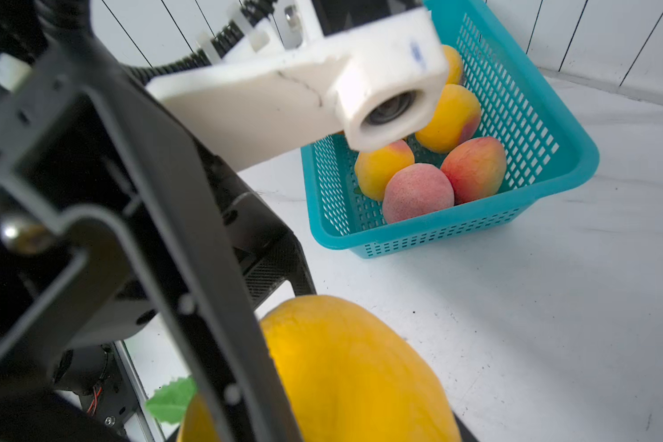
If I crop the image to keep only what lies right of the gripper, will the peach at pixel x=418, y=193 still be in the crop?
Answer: Yes.
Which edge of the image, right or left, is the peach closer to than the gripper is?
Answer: Right.
